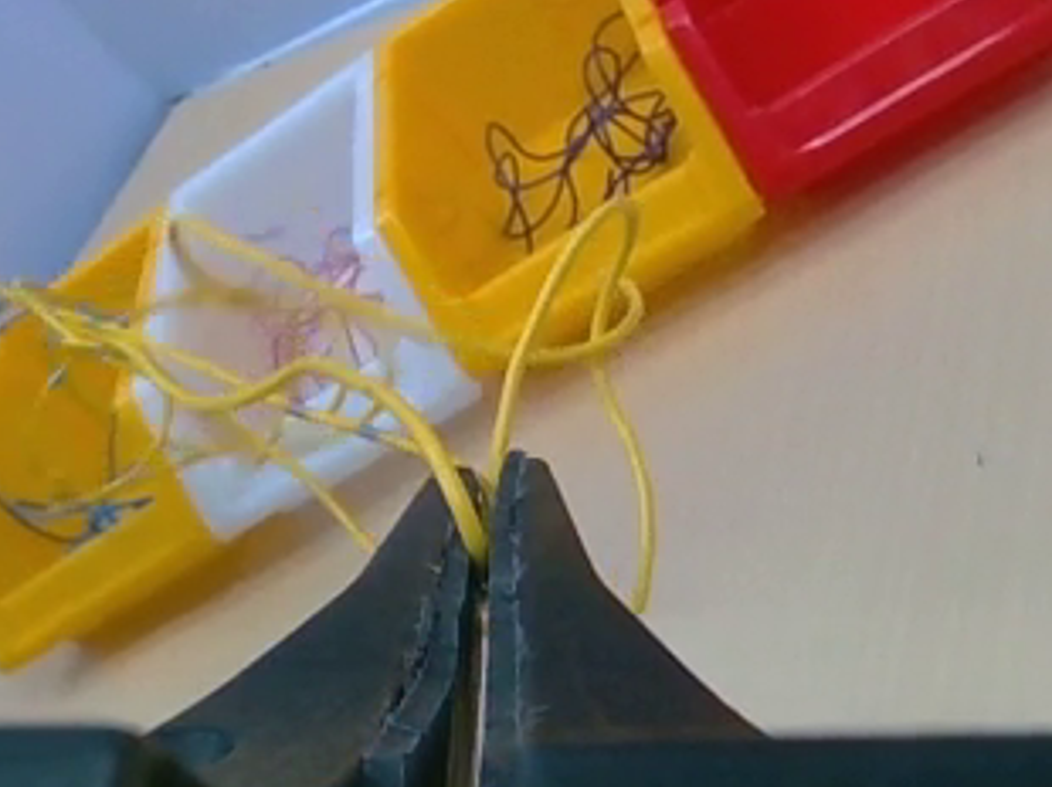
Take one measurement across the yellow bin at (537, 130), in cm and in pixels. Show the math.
Real size: about 11.9 cm
Edges: (378, 222), (684, 67)
Apparent size = sqrt((684 - 378)^2 + (222 - 67)^2) = 343 px
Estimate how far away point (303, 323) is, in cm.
60.3
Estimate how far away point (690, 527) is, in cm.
40.6
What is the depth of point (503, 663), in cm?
8.9
